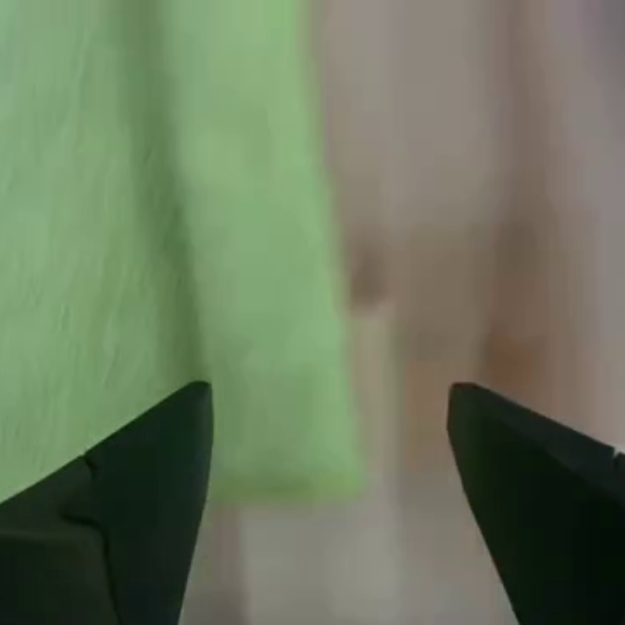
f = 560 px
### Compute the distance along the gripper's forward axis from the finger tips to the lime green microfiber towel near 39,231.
0.076 meters

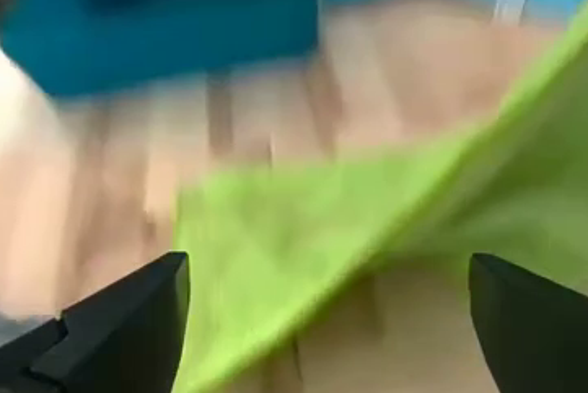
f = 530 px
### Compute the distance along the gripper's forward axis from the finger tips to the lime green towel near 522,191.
0.150 meters

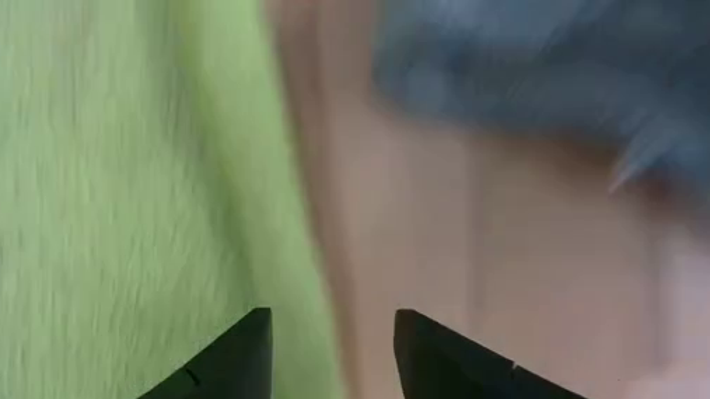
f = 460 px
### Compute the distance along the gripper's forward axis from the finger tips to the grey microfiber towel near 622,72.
0.040 meters

